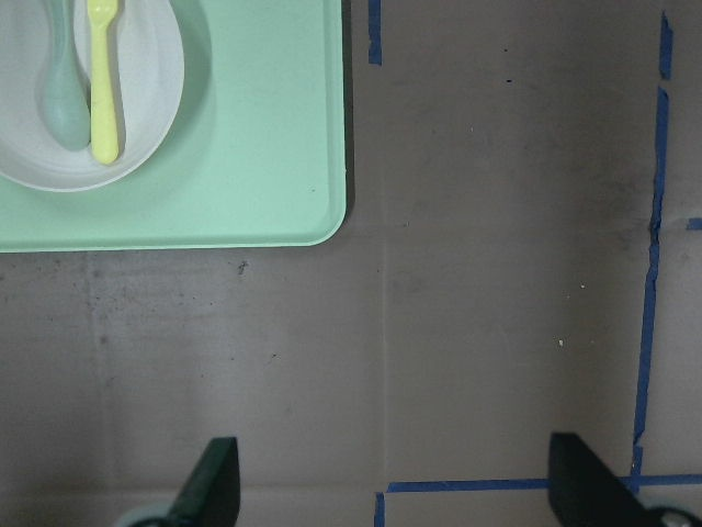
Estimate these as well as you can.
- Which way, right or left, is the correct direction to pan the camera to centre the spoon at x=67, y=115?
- left
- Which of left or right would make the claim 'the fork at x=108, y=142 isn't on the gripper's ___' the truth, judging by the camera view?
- right
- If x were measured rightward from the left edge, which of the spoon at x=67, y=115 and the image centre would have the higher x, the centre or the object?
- the centre
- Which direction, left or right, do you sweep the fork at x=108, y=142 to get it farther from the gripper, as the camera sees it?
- left
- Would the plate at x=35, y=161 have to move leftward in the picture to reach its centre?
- no
